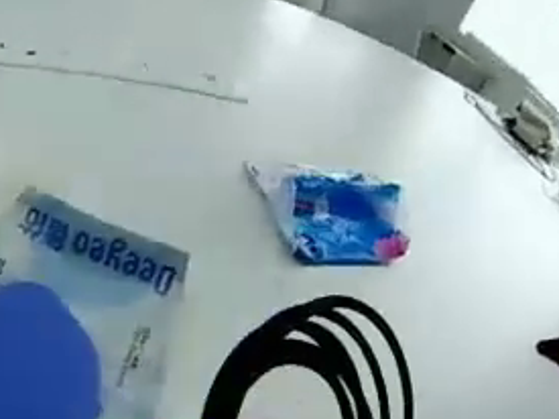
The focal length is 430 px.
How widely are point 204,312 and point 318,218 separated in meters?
0.137

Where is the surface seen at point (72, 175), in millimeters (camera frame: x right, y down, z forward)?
(-135, -24, 259)

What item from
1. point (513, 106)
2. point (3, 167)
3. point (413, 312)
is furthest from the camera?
point (513, 106)

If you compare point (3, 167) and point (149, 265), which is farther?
point (3, 167)

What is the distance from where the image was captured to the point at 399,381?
267 millimetres

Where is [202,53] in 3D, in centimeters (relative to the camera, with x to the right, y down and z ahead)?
(-9.0, -19.3, 50.3)

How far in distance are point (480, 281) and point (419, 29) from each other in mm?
1347

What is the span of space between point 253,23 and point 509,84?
2.058 metres

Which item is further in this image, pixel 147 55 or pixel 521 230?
pixel 521 230

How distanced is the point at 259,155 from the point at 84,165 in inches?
6.31

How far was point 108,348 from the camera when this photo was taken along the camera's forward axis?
0.596ft

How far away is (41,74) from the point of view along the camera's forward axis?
0.328 meters

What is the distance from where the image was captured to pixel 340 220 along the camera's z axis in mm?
352

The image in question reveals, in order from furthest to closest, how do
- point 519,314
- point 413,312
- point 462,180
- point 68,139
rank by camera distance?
point 462,180, point 519,314, point 413,312, point 68,139

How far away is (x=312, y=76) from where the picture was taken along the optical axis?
0.621 metres

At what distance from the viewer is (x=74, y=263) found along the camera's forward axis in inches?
7.93

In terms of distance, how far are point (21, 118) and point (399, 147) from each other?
468 mm

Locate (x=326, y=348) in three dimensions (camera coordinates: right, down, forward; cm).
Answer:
(1.9, 5.2, 15.8)

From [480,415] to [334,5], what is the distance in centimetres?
133.1

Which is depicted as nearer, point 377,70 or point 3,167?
point 3,167

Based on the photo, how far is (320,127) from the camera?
49.5 cm

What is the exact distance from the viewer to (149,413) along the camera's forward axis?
17.2cm

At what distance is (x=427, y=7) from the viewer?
8.768ft
